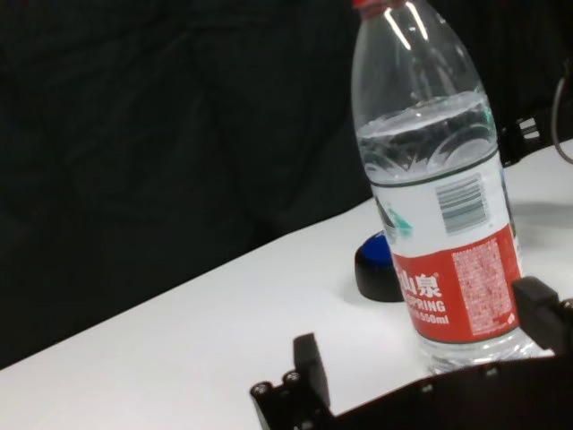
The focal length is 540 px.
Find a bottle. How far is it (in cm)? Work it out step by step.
Position in the image: (426, 134)
Edges: (372, 191), (502, 166)
Apparent size = sqrt((502 - 372)^2 + (191 - 166)^2) = 132 px
True size: about 6.1 cm
Distance = focal length * true size / apparent size = 540 * 6.1 / 132 = 25.0 cm
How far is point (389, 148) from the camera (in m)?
0.25
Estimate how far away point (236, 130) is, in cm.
60.9
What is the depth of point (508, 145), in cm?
39.1
